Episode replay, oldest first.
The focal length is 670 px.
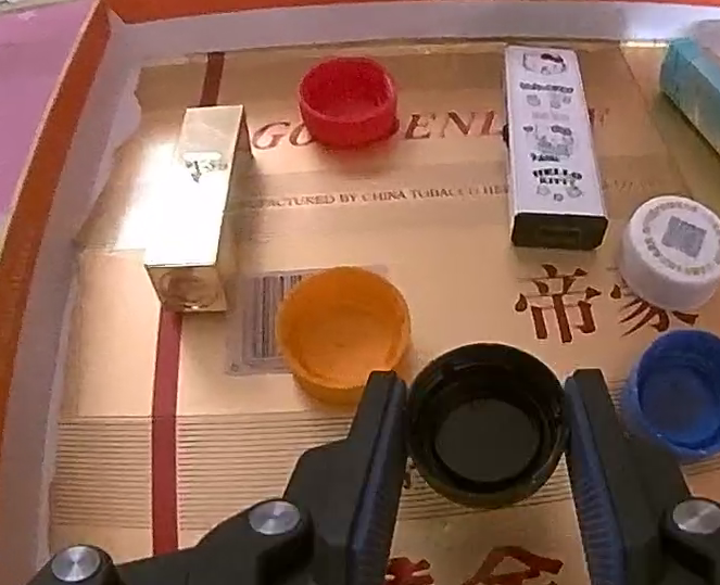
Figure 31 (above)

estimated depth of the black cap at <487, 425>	12.4cm
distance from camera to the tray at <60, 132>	17.7cm
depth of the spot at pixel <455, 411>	12.6cm
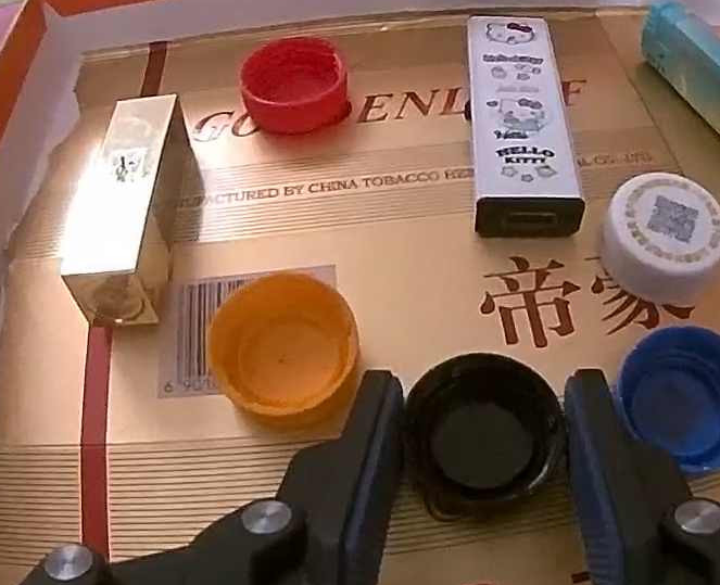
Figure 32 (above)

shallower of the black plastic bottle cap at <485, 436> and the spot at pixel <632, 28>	the black plastic bottle cap at <485, 436>
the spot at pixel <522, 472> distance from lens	11.9cm
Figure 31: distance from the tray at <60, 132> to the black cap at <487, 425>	14.2cm
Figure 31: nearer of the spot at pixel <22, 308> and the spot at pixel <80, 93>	the spot at pixel <22, 308>
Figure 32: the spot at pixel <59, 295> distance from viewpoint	15.3cm
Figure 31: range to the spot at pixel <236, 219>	17.8cm
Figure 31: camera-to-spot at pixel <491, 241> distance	17.5cm
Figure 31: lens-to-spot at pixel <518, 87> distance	19.3cm
